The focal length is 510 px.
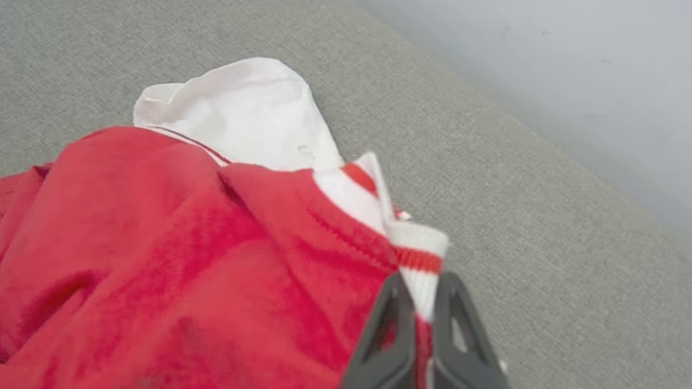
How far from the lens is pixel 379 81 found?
41.0 centimetres

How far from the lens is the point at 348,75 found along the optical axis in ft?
1.340

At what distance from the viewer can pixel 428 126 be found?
386 mm

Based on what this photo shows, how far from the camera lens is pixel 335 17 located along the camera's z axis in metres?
0.455

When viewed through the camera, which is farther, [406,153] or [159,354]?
[406,153]

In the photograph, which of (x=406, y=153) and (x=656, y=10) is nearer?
(x=406, y=153)

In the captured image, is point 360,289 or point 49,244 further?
point 49,244

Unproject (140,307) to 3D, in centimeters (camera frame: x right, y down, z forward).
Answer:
(-6.5, 3.6, 16.6)

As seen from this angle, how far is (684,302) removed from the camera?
32.0cm

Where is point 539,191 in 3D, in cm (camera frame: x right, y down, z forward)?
(14.4, -0.3, 36.2)

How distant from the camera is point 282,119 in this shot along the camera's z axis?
1.170 ft

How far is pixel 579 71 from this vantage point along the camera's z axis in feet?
1.698

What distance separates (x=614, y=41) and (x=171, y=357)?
1.607 ft

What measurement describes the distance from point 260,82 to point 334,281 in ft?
0.853

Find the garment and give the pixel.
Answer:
(174,303)

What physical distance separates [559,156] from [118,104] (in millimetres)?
326

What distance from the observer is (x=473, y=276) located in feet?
1.019

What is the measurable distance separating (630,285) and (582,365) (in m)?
0.078
